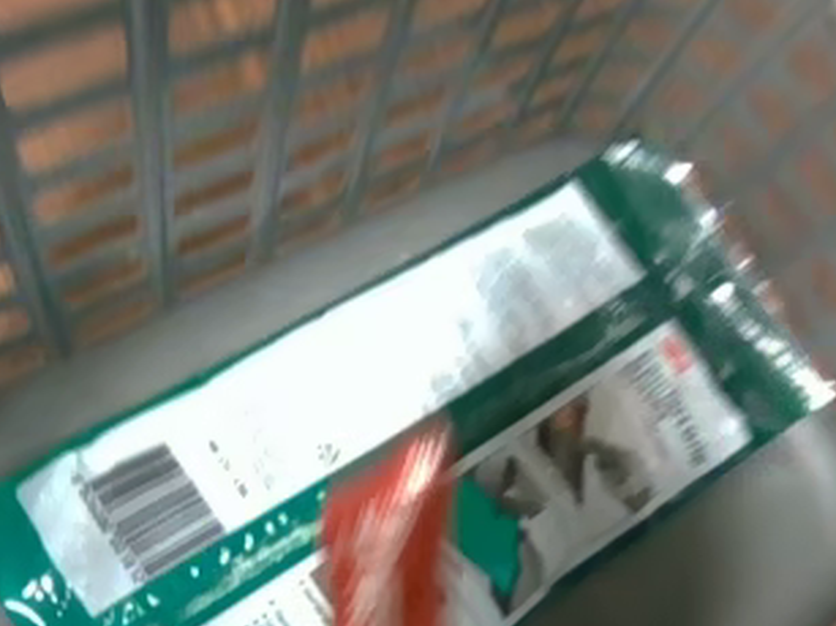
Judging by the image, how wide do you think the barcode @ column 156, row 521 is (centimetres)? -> About 3.1 centimetres, judging by the image.
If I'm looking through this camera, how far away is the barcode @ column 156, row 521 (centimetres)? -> It's 28.2 centimetres away.
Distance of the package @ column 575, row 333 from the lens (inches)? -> Roughly 13.6 inches.
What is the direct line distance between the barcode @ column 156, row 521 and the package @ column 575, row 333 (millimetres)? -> That's roughly 169 millimetres.
